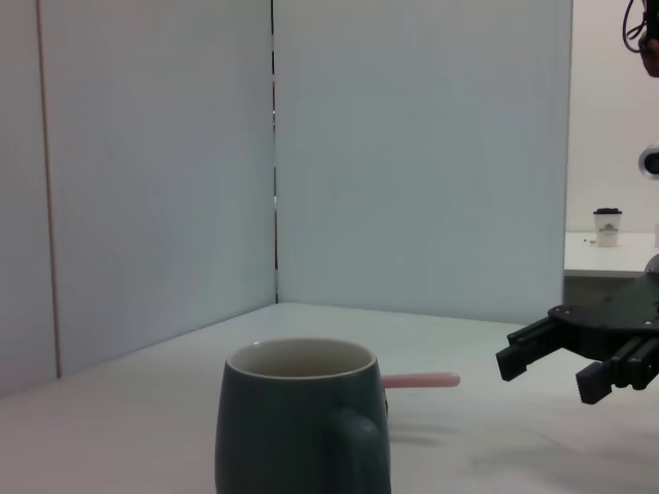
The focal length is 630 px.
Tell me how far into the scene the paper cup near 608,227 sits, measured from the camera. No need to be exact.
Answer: The paper cup near 608,227 sits about 208 centimetres away.
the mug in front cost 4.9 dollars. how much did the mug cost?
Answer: the mug cost 4.9 dollars.
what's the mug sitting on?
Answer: a white tabletop
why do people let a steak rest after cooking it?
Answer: resting helps the meat hold on to its juices when you slice it.
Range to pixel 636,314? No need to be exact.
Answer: Maybe 37 centimetres.
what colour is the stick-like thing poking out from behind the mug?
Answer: it's pink.
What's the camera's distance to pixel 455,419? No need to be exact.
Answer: Maybe 47 centimetres.
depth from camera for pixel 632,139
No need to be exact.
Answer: Estimated at 232 centimetres.
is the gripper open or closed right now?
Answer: it's open
